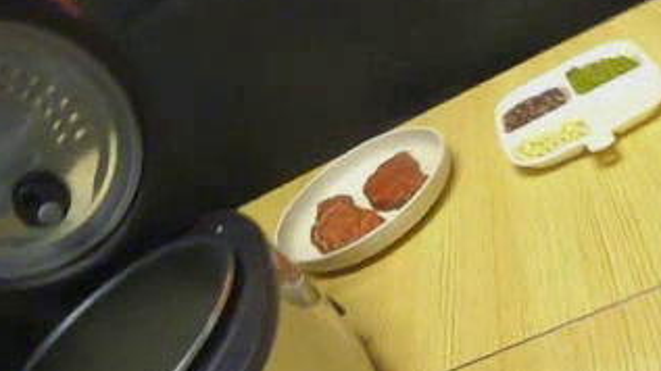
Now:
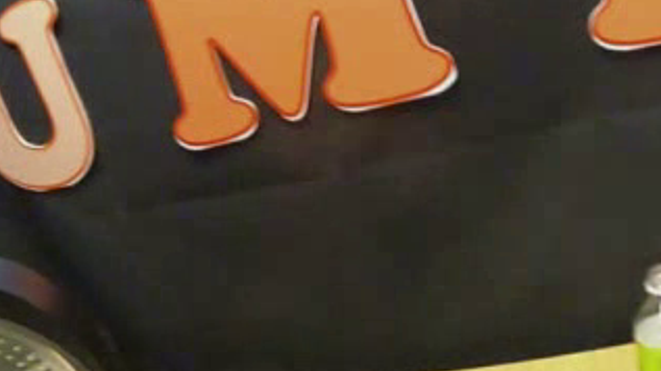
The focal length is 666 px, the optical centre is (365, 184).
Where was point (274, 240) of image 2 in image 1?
[278, 0]
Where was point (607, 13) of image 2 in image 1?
out of view
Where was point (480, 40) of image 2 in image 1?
out of view
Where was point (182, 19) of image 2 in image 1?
out of view
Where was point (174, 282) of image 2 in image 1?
[193, 89]
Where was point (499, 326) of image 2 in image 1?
[539, 18]
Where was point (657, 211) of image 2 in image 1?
out of view
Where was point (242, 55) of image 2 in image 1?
out of view
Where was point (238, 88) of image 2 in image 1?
out of view
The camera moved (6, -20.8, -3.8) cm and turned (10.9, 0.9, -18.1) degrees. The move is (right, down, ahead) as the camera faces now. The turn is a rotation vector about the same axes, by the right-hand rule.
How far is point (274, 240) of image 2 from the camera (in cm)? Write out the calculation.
Same point in image 1: (278, 0)
Lens distortion: too large to triangulate
Depth by eye ≈ 85.1 cm
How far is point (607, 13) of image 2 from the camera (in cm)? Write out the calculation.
Same point in image 1: out of view, so can't triangulate
Depth by eye ≈ 65.2 cm
